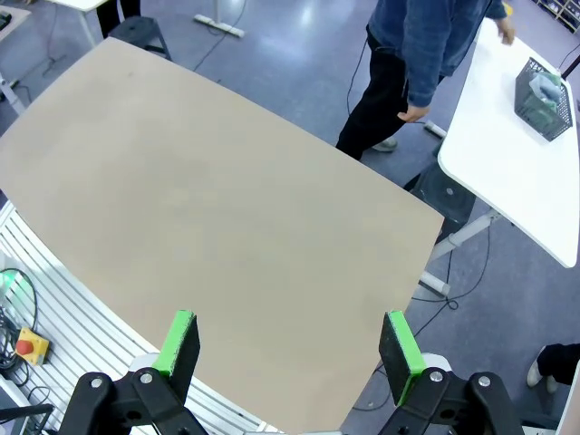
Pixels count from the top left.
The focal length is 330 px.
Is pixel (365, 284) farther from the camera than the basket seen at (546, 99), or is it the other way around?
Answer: the basket seen at (546, 99)
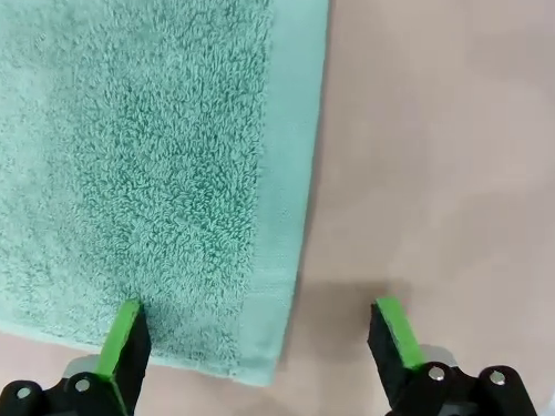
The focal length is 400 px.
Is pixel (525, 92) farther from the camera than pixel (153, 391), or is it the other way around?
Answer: pixel (153, 391)
